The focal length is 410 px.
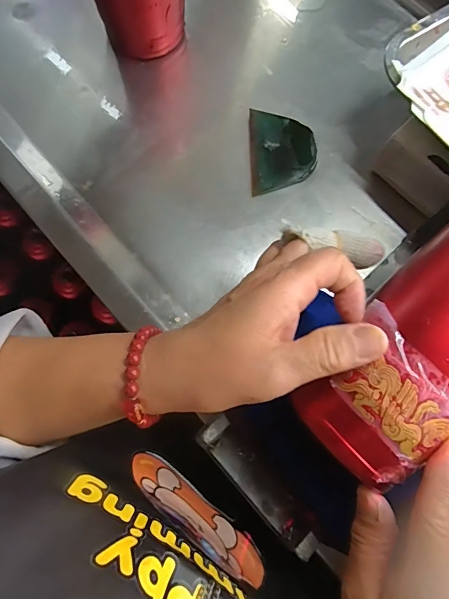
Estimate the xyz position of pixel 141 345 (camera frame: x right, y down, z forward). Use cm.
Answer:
(-4.5, 2.5, 21.8)

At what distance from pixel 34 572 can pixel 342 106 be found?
409mm

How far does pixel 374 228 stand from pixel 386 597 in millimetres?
263

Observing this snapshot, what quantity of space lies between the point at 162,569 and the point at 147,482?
101mm

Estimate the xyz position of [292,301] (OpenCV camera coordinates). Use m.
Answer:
(0.034, 0.001, 0.204)

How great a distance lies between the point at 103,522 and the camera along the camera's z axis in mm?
200

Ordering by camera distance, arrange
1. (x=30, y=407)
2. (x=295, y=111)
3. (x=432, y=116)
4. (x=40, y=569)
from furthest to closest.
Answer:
(x=295, y=111), (x=432, y=116), (x=30, y=407), (x=40, y=569)

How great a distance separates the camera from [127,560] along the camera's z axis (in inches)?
7.15

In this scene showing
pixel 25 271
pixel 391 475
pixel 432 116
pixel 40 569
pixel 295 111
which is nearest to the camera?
pixel 40 569

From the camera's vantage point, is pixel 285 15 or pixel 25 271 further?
pixel 25 271

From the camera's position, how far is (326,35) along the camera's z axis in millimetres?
404

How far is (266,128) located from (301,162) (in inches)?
1.83

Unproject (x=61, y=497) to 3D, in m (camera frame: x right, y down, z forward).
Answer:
(-0.082, 0.100, 0.205)

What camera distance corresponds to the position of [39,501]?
0.653 feet

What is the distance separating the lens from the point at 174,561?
7.73 inches

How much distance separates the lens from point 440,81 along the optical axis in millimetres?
330

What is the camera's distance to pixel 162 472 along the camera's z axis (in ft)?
1.027

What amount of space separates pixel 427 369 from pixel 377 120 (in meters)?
0.274

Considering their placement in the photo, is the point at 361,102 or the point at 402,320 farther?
the point at 361,102

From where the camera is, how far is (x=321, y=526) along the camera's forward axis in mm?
261

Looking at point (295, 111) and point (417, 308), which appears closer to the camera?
point (417, 308)

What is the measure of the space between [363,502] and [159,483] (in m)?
0.150

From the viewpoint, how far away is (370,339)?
19.6cm
